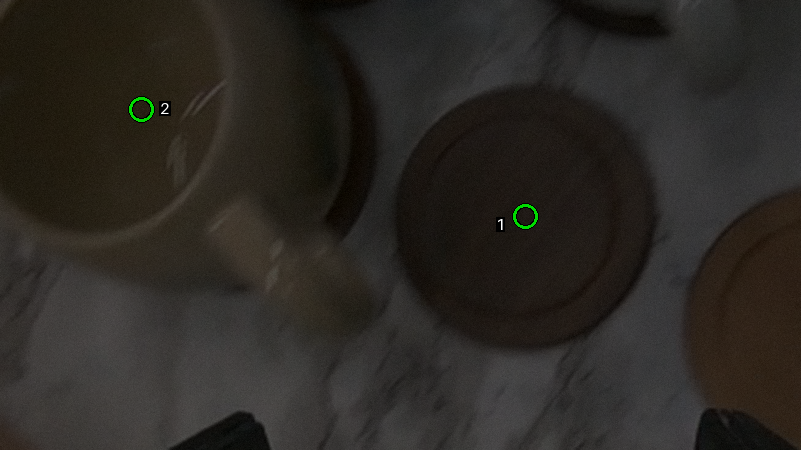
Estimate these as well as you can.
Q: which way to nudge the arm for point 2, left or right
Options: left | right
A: left
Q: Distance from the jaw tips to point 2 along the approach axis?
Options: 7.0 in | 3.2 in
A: 7.0 in
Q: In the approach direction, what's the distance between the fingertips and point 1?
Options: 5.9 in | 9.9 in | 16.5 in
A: 5.9 in
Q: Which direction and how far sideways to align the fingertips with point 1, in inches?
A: 0.3 in to the right
